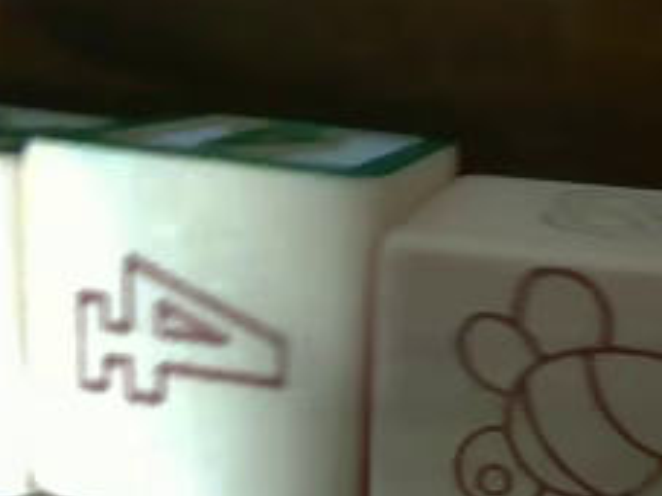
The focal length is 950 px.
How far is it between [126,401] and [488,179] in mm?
39

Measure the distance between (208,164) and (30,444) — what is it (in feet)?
0.10

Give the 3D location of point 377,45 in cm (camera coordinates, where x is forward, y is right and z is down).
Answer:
(9.7, 0.5, -2.1)

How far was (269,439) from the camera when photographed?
0.248ft

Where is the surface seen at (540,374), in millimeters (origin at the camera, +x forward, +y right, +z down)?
(67, 15, 9)

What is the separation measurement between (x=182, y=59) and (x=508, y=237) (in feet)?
0.16

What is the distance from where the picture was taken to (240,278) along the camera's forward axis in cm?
7.4

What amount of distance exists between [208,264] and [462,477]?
0.082 ft

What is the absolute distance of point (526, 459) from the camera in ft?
0.22

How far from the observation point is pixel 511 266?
0.07 meters

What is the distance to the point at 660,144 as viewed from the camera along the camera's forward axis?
0.09m

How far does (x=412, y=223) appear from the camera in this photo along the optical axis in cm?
7.3

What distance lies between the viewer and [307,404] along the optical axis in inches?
2.91

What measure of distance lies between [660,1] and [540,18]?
0.038 ft

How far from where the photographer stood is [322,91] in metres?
0.10

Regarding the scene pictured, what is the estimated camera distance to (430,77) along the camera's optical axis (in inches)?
3.78

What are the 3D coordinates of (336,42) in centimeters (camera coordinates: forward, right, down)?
(9.9, 0.1, -2.1)
